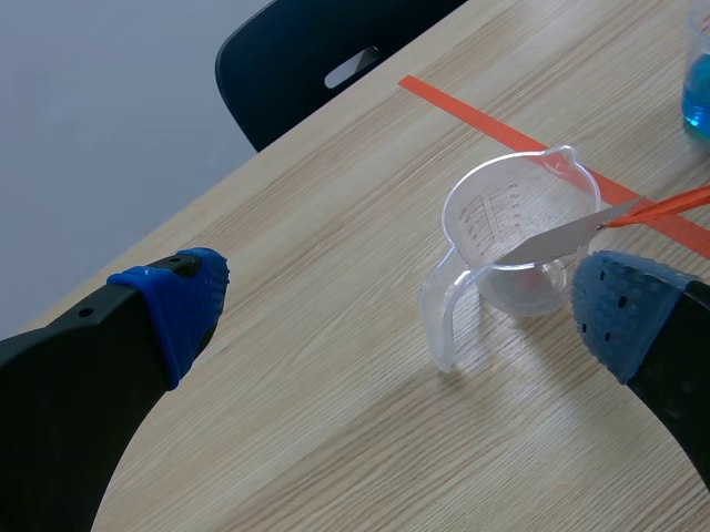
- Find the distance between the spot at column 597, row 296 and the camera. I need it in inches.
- Around 3.9 in.
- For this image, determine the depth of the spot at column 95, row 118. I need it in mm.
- Around 854 mm.
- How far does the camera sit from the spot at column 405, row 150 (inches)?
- Around 18.5 in.
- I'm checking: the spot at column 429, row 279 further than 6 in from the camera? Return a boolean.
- True
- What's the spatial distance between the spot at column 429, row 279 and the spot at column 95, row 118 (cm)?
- Around 87.1 cm.
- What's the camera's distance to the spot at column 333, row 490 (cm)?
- Around 29.8 cm.
